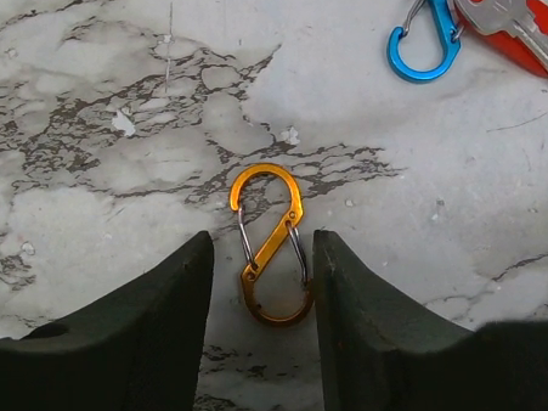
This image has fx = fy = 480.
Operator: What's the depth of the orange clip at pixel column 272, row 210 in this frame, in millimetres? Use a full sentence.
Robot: From the viewpoint of this photo, the orange clip at pixel column 272, row 210 is 155 mm away.
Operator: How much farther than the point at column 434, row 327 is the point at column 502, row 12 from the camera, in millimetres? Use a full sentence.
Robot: Along the optical axis, the point at column 502, row 12 lies beyond the point at column 434, row 327 by 74 mm.
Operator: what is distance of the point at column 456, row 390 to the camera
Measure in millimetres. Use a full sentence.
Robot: In camera coordinates, the point at column 456, row 390 has a depth of 40 mm.
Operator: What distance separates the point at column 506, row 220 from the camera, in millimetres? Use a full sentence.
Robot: The estimated depth of the point at column 506, row 220 from the camera is 153 mm.
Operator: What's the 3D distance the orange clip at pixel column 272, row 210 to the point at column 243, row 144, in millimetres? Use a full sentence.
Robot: The vector from the orange clip at pixel column 272, row 210 to the point at column 243, row 144 has a length of 24 mm.
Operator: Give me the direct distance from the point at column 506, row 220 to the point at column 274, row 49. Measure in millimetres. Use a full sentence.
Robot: distance from the point at column 506, row 220 to the point at column 274, row 49 is roughly 96 mm
